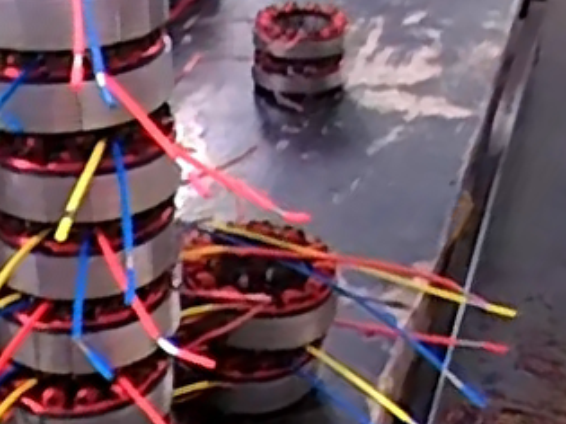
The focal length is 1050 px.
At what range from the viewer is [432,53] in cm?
101.6

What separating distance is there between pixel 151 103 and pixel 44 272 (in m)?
0.086

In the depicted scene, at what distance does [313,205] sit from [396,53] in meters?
0.292

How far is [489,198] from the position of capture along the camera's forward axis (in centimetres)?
162.3

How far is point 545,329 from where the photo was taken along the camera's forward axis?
1479 mm

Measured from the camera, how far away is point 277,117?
0.894 m

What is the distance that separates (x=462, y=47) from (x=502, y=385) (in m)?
0.537

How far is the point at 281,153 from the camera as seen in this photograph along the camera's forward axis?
0.845 m

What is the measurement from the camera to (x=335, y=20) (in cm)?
91.5

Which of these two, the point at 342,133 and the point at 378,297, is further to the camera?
the point at 342,133

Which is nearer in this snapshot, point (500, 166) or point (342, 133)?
point (342, 133)

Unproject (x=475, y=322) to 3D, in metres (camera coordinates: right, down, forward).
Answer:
(0.263, 0.151, 1.453)

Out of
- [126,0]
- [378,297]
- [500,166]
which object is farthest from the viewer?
[500,166]

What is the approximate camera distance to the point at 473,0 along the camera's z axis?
3.717 ft

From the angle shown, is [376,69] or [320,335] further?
[376,69]

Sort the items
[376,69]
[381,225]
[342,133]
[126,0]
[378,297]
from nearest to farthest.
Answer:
[126,0], [378,297], [381,225], [342,133], [376,69]

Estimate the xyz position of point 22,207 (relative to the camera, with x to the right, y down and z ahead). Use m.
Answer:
(-0.110, -0.002, 0.438)

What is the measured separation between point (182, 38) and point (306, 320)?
1.866 feet

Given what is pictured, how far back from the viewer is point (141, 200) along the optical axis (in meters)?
0.446

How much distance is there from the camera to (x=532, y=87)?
175.0 cm

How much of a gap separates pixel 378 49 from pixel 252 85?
155 mm

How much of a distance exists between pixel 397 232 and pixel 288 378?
21.9 cm

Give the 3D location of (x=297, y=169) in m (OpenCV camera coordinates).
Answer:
(0.011, -0.033, 0.818)
